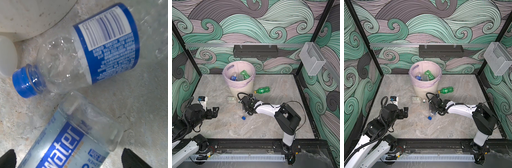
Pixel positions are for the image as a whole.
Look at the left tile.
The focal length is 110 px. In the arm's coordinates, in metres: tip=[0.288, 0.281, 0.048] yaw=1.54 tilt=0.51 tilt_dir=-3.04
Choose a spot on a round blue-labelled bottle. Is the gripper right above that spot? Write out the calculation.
Round blue-labelled bottle: at (93, 52)
Where the gripper would land: (67, 155)
Error right in the image ≈ 0.021 m
Error up in the image ≈ 0.079 m
Image right, in the arm's axes = (cos(yaw), sin(yaw)) = (cos(1.54), sin(1.54)) = (0.031, 1.000)
Image up, in the arm's axes = (-sin(yaw), cos(yaw)) = (-1.000, 0.031)
Move = error right × image right + error up × image up = 0.021 × (0.031, 1.000) + 0.079 × (-1.000, 0.031) = (-0.078, 0.023) m
New position = tip + move = (0.288, 0.281) + (-0.078, 0.023) = (0.210, 0.304) m
Length of the move = √((-0.078)² + 0.023²) = 0.081 m
Lined up (within 0.02 m)? 0.081 ≥ 0.02, so no
